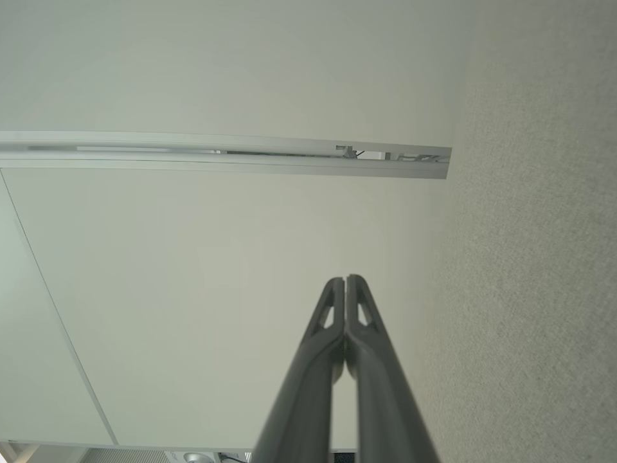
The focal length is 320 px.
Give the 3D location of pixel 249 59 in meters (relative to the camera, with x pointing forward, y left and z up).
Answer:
(0.638, 0.110, 0.327)

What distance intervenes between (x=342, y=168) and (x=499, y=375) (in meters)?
0.547

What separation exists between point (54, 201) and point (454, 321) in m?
0.890

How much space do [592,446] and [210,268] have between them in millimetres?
780

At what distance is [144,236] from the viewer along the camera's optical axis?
0.790 meters

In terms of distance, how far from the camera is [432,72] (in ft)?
1.987

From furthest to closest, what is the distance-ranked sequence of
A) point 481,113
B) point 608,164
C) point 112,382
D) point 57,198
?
point 112,382 > point 57,198 > point 481,113 > point 608,164

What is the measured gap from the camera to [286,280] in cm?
79.7

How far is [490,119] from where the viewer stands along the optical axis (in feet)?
0.845

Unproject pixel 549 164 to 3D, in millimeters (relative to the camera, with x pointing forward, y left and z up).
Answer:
(173, -141, 40)

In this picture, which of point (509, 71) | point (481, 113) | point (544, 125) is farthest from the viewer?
point (481, 113)

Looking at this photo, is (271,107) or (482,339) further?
(271,107)

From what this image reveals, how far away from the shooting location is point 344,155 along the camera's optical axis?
0.685m

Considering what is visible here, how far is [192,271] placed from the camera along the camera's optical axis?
2.666 feet

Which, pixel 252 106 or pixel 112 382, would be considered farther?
pixel 112 382

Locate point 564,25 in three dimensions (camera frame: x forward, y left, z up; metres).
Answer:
(0.169, -0.146, 0.119)

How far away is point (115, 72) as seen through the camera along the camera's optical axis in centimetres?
66.4

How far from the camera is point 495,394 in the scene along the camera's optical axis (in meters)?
0.205

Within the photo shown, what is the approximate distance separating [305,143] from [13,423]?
1374mm

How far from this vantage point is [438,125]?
641mm

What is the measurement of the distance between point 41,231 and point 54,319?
257 millimetres

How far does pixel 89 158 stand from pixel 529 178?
831 millimetres

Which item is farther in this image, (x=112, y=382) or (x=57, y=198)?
(x=112, y=382)
